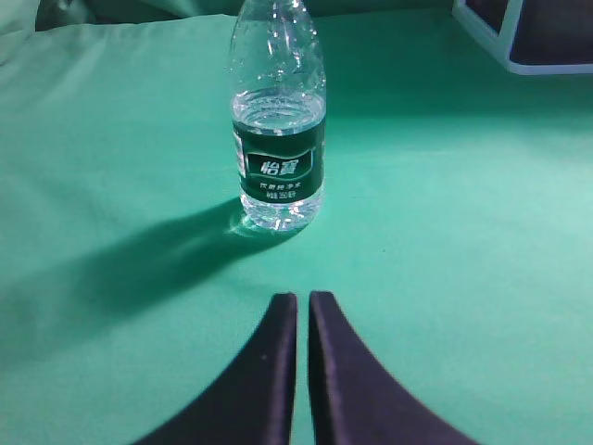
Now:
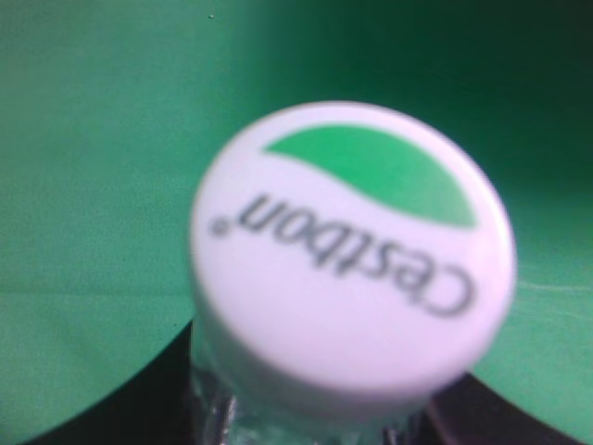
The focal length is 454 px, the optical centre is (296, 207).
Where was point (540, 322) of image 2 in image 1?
[429, 166]
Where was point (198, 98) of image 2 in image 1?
[220, 96]
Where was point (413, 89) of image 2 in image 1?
[351, 85]
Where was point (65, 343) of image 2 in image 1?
[152, 189]
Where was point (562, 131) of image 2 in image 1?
[443, 95]
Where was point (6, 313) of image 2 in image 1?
[116, 180]
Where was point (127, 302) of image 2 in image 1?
[186, 173]
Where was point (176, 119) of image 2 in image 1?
[207, 105]
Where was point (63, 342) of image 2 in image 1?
[151, 189]
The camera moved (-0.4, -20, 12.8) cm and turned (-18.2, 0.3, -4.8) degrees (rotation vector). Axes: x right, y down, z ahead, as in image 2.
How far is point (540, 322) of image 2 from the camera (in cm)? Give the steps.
Same point in image 1: (429, 166)
Lens distortion: small
Without the rotation = (429, 166) rotated by (18.2, -0.3, 4.8) degrees = (447, 24)
Parallax in y = 24 − 322 = -298 px
Pixels from centre = 24 − 207 = -183 px
Depth = (focal length × move down − pixels from centre × move ahead) ÷ parallax = (454 × (-20) − (-183) × 12.8) ÷ (-298) = (-9080 − (-2342.4)) ÷ (-298) = -6737.6 ÷ (-298) = 22.6 cm
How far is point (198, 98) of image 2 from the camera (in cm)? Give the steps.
Same point in image 1: (220, 96)
Lens distortion: small
Without the rotation = (220, 96) rotated by (18.2, -0.3, 4.8) degrees = (224, -84)
Parallax in y = -84 − 98 = -182 px
Pixels from centre = -84 − 207 = -291 px
Depth = (focal length × move down − pixels from centre × move ahead) ÷ parallax = (454 × (-20) − (-291) × 12.8) ÷ (-182) = (-9080 − (-3724.8)) ÷ (-182) = -5355.2 ÷ (-182) = 29.4 cm
